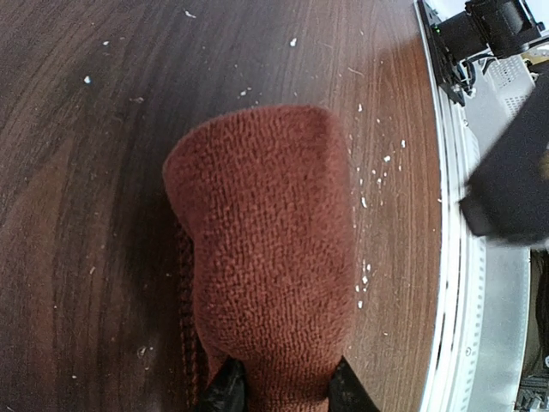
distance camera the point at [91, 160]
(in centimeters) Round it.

Approx. 9 cm.

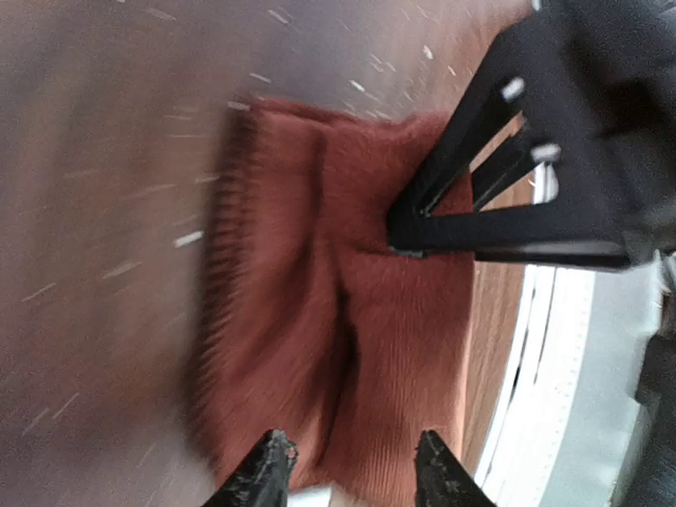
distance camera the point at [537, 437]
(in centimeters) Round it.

Approx. 24 cm.

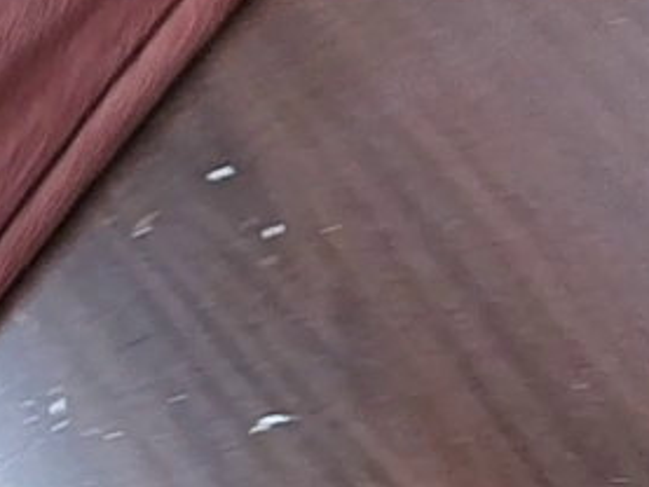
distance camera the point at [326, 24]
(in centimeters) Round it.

Approx. 22 cm.

